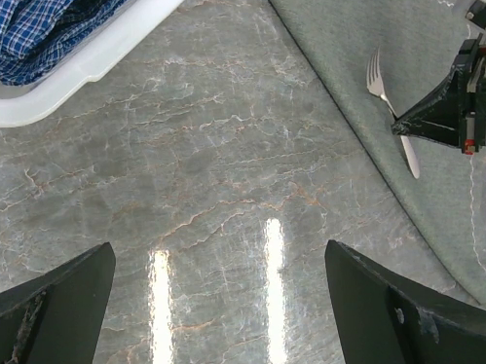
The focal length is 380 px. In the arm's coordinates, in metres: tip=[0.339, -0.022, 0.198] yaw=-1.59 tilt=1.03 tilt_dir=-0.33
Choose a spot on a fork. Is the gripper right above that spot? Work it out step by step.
Fork: pixel (377, 84)
Going straight down, the gripper lands at: (117, 241)
Error right in the image ≈ 0.310 m
Error up in the image ≈ 0.189 m
Image right, in the arm's axes = (cos(yaw), sin(yaw)) = (cos(-1.59), sin(-1.59)) = (-0.019, -1.000)
Image up, in the arm's axes = (-sin(yaw), cos(yaw)) = (1.000, -0.019)
Move = error right × image right + error up × image up = 0.310 × (-0.019, -1.000) + 0.189 × (1.000, -0.019) = (0.183, -0.314) m
Goal = tip + move = (0.339, -0.022) + (0.183, -0.314) = (0.522, -0.336) m
Length of the move = √(0.183² + (-0.314)²) = 0.363 m
Lined up (within 0.02 m)? 0.363 ≥ 0.02, so no
